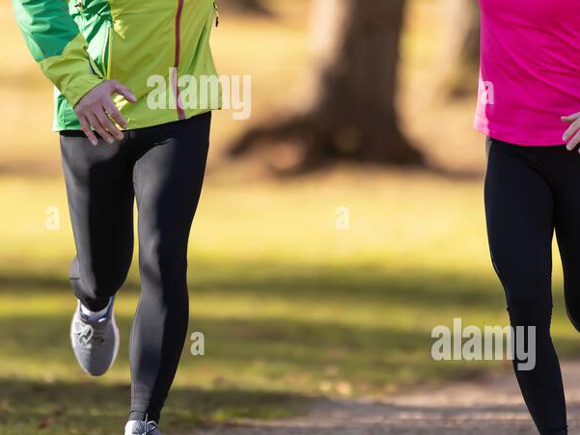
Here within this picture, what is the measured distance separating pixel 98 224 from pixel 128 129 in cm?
39

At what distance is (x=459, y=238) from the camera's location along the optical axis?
54.0 ft

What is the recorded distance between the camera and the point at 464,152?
71.0 feet

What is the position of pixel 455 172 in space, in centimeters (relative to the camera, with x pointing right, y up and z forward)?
(179, 49, 2030)

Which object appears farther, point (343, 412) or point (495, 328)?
point (495, 328)

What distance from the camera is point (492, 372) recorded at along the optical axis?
1052 cm

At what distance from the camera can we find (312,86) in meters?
20.2

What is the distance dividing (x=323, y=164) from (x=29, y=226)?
3.95 metres

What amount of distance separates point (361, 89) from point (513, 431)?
40.1ft

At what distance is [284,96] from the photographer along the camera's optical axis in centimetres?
2318

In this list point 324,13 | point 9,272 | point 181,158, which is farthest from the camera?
point 324,13

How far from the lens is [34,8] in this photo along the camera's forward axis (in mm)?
5995

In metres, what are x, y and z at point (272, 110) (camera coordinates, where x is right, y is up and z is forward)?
(-0.19, 1.17, 20.45)

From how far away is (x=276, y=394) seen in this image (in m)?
9.50

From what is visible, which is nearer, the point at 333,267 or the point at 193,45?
the point at 193,45

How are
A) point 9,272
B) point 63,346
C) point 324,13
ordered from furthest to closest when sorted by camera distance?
1. point 324,13
2. point 9,272
3. point 63,346

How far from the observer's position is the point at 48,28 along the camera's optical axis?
5.96 meters

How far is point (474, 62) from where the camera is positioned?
25.8 metres

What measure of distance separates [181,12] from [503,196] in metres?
1.21

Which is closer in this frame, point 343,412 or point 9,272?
point 343,412

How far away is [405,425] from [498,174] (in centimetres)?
241

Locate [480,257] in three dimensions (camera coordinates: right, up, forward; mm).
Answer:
(1550, -321, 15402)

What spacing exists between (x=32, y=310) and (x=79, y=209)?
244 inches
